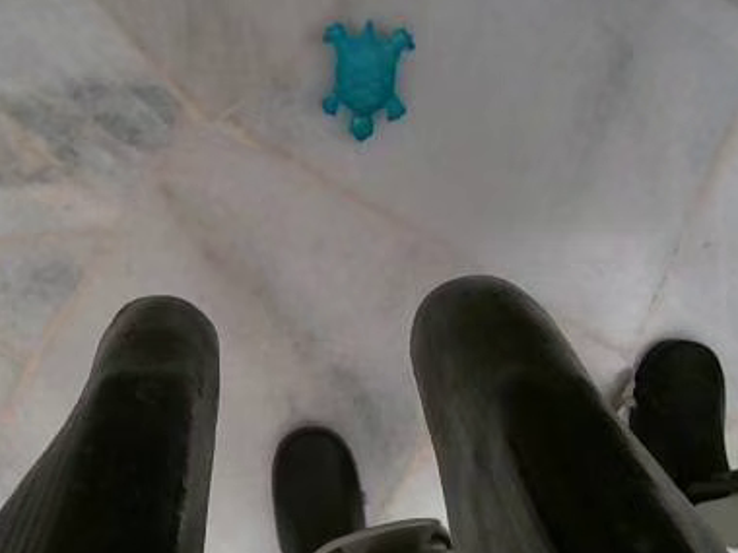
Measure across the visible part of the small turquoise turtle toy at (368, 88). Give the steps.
Actual size ≈ 8.9 cm
Endpoints: (368, 22), (368, 136)
Size in the image = 136 - 22 = 114 px
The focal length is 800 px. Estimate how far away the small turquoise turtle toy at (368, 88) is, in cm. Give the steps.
Depth = focal length * actual size / size in the image = 800 * 8.9 / 114 = 62.5 cm
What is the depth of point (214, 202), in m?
0.630
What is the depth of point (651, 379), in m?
0.627
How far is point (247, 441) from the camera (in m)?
0.629
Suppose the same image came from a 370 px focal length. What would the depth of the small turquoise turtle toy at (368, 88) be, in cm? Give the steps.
Depth = focal length * actual size / size in the image = 370 * 8.9 / 114 = 28.9 cm
